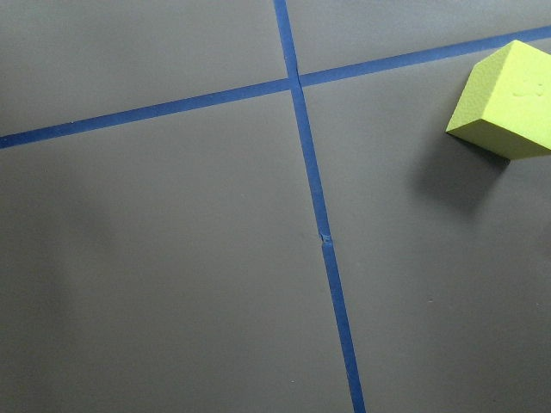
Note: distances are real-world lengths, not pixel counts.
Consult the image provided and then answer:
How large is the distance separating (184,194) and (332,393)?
0.211 meters

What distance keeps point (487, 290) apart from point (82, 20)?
409 mm

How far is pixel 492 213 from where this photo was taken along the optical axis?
0.337 metres

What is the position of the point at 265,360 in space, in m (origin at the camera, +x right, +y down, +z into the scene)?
(-0.009, 0.129, 0.342)

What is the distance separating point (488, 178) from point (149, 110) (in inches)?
11.41

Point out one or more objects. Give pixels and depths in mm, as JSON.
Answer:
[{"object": "yellow block", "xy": [507, 100], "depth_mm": 275}]

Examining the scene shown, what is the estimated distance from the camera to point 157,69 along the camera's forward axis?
33.4 centimetres

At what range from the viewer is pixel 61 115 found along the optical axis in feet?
1.101

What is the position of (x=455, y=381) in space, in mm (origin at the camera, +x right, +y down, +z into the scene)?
(154, 148, 341)

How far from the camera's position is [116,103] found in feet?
1.099

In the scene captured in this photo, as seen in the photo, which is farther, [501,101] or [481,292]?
[481,292]

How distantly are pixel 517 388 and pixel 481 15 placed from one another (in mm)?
317

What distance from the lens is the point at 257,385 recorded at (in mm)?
342

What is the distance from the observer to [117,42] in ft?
1.093

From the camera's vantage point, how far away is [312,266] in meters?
0.339

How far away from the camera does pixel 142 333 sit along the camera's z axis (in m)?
0.341

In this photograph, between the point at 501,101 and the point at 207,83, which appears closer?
the point at 501,101
